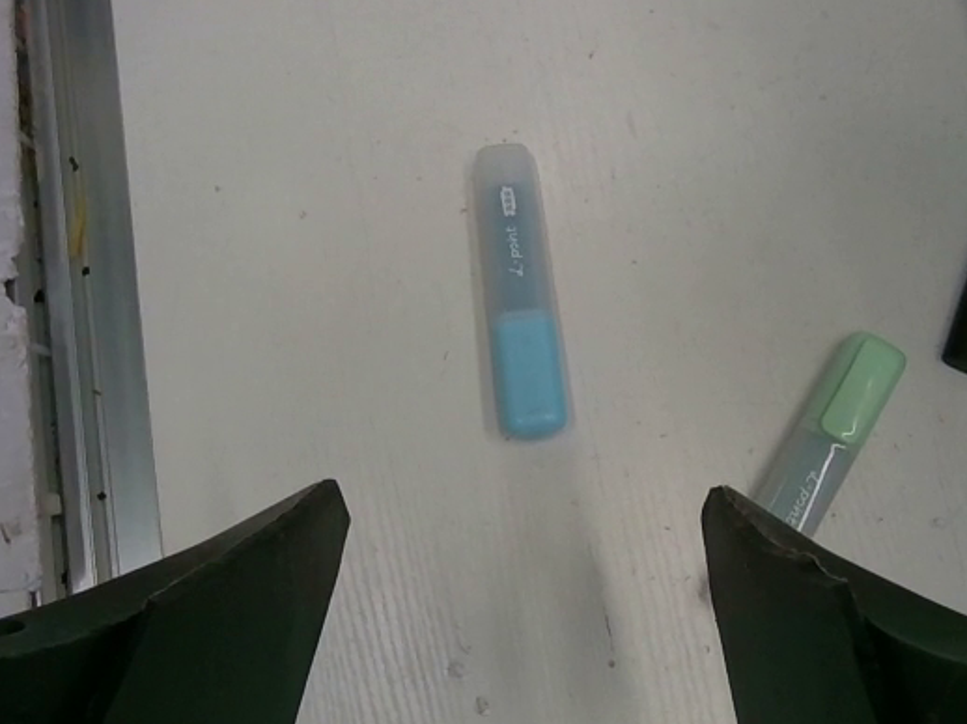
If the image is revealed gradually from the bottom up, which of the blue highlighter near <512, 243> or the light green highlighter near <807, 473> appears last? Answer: the blue highlighter
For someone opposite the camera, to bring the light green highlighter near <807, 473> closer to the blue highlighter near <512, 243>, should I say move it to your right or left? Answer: right
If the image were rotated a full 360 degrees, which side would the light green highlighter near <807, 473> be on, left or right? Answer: right
